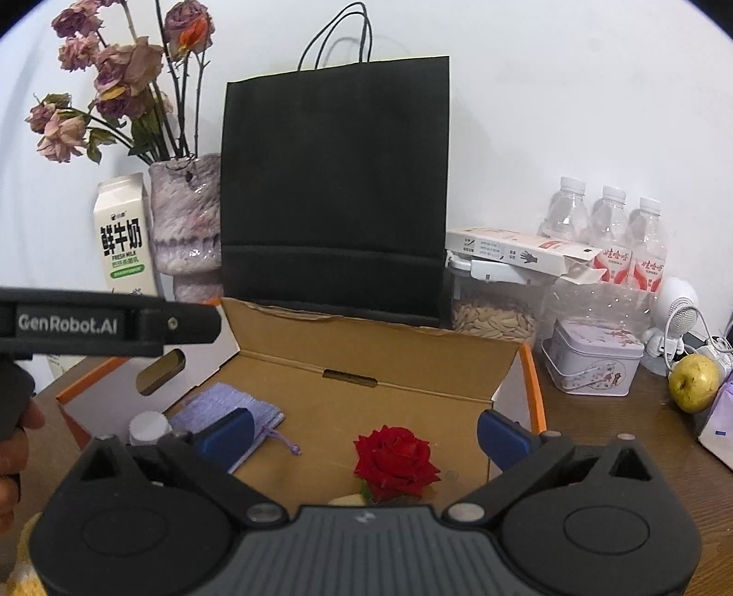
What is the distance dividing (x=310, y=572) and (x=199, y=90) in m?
0.588

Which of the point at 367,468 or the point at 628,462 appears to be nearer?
the point at 628,462

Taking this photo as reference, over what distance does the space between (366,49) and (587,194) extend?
0.342 metres

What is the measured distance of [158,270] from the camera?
405 mm

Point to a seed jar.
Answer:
(496,316)

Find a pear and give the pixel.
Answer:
(694, 379)

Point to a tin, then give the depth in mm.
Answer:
[593, 363], 298 mm

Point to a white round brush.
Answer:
(147,427)

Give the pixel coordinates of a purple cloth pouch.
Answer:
[218,409]

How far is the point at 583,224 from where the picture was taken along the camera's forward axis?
0.362 meters

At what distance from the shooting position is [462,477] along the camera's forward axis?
221 millimetres

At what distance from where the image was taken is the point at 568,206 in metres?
0.357

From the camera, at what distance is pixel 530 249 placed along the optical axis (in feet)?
0.948

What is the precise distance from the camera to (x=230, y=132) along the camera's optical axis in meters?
0.333

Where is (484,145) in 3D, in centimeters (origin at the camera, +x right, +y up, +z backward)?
(14.5, 19.2, -38.2)

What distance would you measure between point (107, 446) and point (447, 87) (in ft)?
1.088

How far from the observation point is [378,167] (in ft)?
1.014

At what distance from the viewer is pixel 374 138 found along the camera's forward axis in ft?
0.988

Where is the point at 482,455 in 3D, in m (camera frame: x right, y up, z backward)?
(0.093, -0.123, -0.241)

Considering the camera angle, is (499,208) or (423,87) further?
(499,208)

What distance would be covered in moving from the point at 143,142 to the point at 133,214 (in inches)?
3.93

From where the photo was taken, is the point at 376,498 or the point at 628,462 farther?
the point at 376,498
